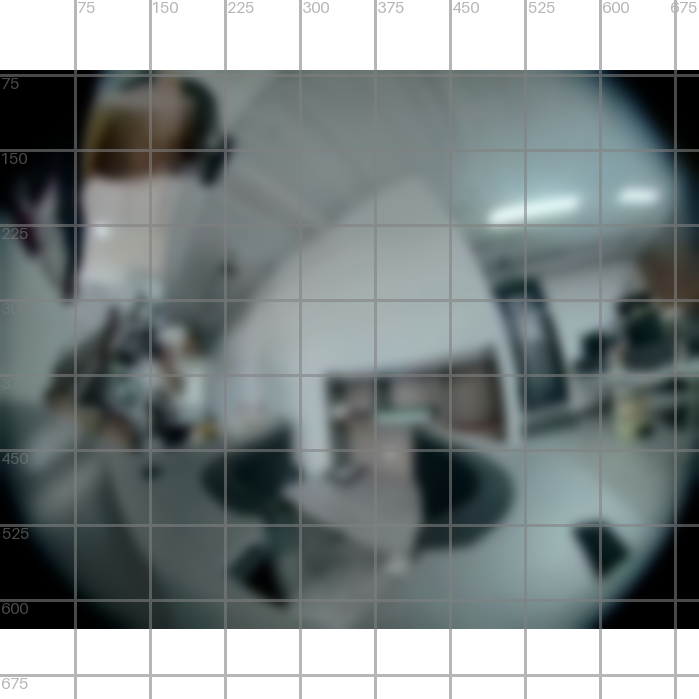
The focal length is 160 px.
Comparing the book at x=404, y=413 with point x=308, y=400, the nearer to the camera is the book at x=404, y=413.
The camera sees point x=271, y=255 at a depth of 70 inches.
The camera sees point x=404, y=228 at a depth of 37 inches.
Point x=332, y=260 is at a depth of 51 inches.
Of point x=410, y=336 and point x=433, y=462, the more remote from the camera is point x=410, y=336.
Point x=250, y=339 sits 79 inches from the camera.
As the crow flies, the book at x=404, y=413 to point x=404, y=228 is 44 inches.
